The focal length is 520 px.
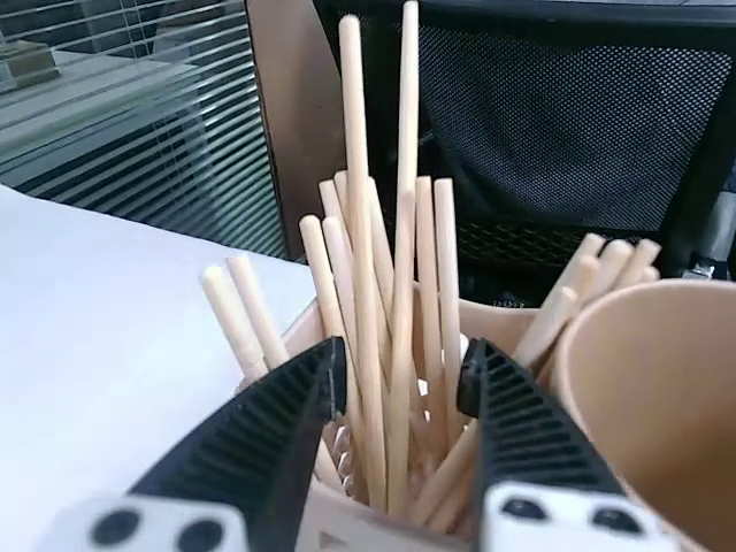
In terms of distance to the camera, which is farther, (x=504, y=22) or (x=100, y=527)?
(x=504, y=22)

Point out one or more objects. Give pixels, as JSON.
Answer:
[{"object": "upright chopsticks", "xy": [366, 276]}]

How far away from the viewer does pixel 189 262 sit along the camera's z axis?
0.445 meters

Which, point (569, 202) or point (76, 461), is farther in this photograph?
point (569, 202)

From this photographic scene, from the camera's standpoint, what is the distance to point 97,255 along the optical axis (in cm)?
45.8

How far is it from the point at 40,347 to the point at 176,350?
0.099 m

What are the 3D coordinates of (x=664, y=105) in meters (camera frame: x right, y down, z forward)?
(0.283, -0.153, 0.490)

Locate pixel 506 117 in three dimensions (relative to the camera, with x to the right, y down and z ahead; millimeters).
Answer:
(159, -165, 574)

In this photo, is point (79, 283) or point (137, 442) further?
point (79, 283)

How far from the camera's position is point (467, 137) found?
0.616 meters

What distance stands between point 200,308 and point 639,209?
47.4cm

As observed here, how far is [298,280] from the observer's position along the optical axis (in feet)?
1.384

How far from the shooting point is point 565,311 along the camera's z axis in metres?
0.147

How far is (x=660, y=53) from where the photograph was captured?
0.458 metres

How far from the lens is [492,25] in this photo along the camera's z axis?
0.501 metres

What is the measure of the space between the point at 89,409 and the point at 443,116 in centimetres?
47.2

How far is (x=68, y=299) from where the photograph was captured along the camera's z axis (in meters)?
0.414

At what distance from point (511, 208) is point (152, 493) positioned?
61.9cm
